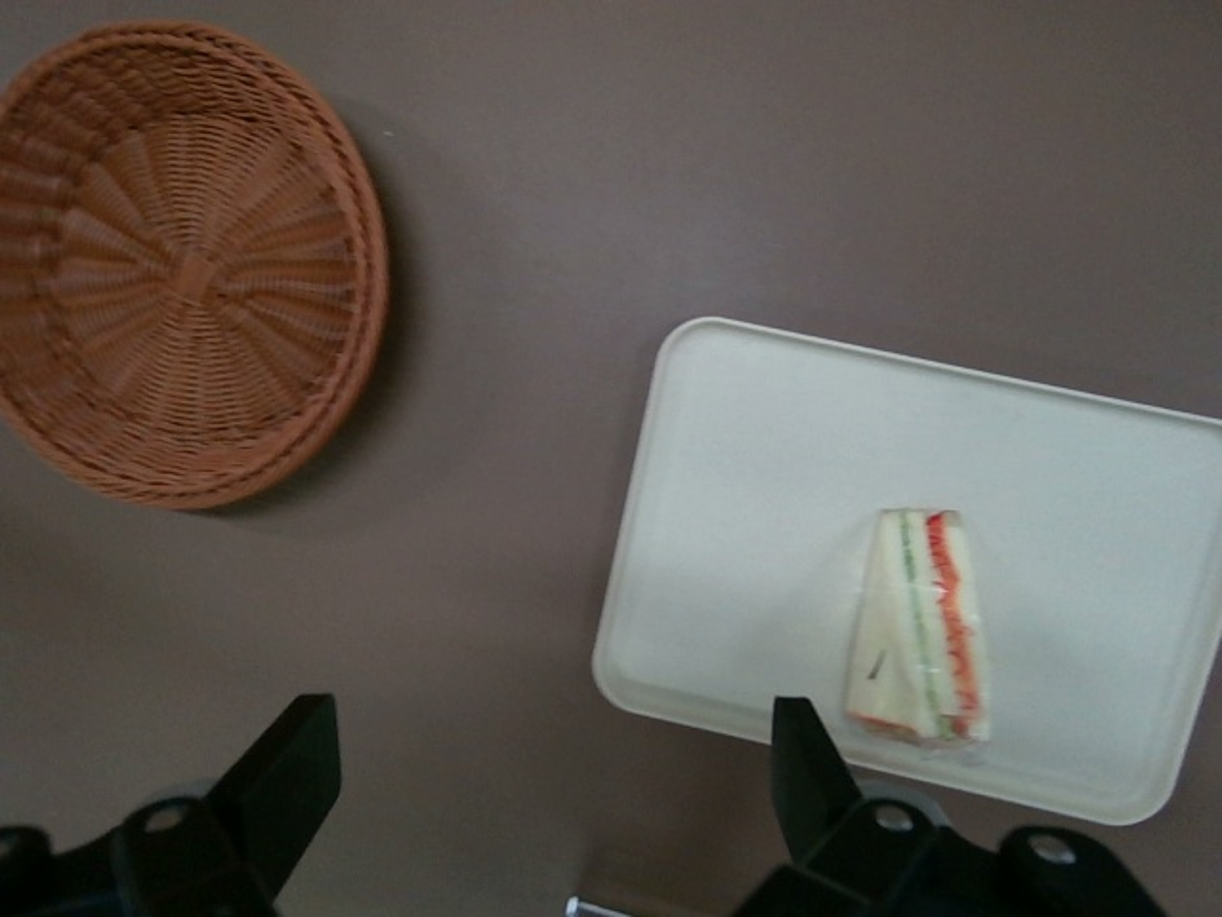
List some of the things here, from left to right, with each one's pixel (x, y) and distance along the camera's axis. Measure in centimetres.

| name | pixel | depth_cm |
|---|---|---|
| brown wicker basket | [193, 258] | 48.7 |
| white plastic tray | [766, 461] | 48.0 |
| wrapped sandwich | [919, 673] | 40.6 |

